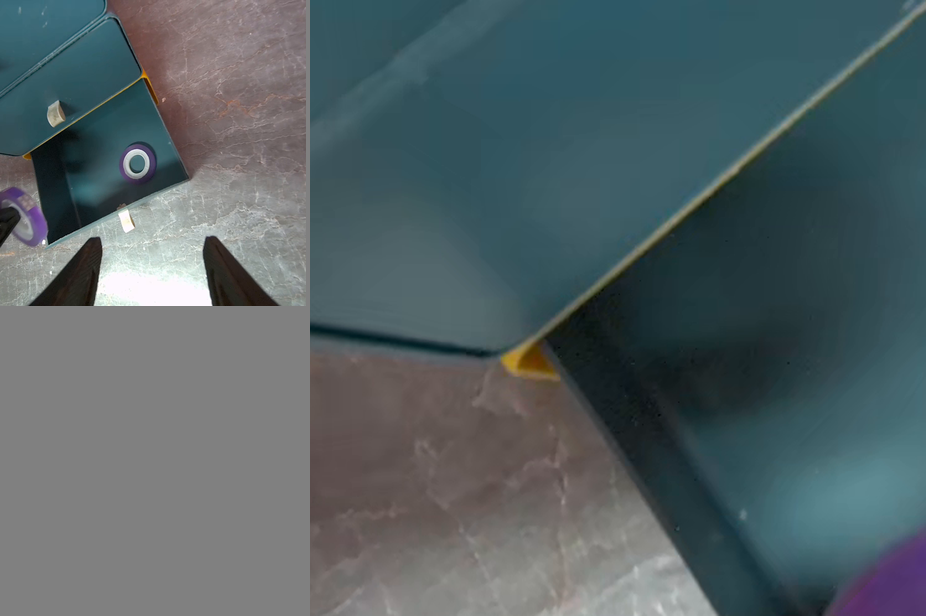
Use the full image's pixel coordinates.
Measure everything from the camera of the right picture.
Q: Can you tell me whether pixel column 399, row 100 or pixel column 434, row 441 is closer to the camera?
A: pixel column 399, row 100
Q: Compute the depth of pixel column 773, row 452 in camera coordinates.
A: 20.9 cm
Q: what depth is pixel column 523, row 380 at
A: 23.4 cm
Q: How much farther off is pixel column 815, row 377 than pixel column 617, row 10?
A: 12.0 cm
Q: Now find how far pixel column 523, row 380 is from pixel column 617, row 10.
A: 15.5 cm
